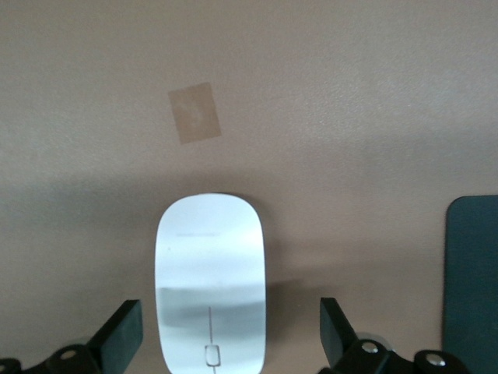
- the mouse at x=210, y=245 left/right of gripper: left
